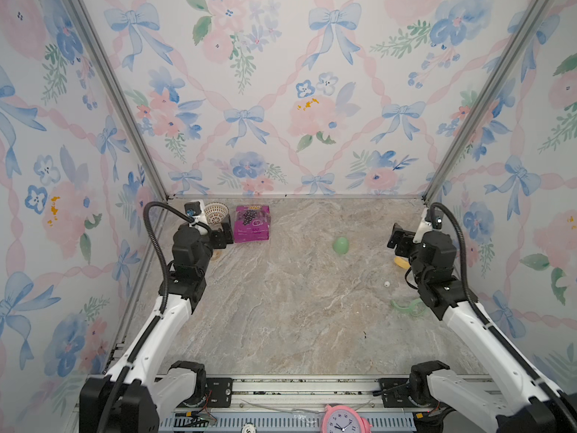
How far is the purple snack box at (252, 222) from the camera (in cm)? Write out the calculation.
Edge pixels: (252, 204), (252, 241)
Actual size ≈ 15.3 cm
Apparent size = 241 - 204 = 37 px
Focal length ≈ 280 px
Depth = focal length × actual size / apparent size = 280 × 15.3 / 37 = 115.8 cm
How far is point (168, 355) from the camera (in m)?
0.820
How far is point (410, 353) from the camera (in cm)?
83.0
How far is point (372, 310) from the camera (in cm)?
91.2
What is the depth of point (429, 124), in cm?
100.9
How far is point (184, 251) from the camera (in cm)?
57.0
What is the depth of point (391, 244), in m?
0.750
